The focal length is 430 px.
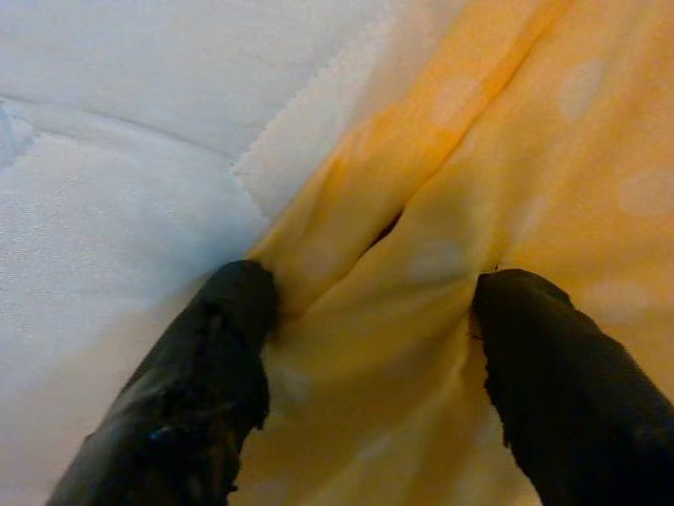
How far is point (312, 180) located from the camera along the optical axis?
0.305 ft

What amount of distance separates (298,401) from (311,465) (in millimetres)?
16

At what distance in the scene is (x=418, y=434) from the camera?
100 mm

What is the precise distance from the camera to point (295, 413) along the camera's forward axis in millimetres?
98

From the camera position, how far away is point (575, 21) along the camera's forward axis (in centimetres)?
8.3

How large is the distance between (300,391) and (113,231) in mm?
53

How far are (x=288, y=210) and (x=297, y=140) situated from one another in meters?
0.015

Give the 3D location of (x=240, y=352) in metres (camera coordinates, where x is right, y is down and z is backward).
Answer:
(-0.017, 0.018, -0.078)

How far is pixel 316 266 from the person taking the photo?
0.311ft

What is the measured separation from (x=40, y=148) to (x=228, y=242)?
41 millimetres

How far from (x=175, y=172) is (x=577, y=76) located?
0.083 meters

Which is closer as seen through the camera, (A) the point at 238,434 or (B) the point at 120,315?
(A) the point at 238,434

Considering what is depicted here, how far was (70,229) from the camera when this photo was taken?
89 millimetres

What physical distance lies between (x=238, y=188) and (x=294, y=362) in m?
0.041

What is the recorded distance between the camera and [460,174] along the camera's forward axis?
87mm

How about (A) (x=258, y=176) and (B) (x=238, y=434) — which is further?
(A) (x=258, y=176)

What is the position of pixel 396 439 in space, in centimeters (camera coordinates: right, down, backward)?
(1.4, 4.3, -10.0)

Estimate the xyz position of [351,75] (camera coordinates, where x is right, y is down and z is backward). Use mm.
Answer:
(3, -38, -92)

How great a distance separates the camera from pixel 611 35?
8.2cm

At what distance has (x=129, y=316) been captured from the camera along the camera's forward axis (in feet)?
0.313
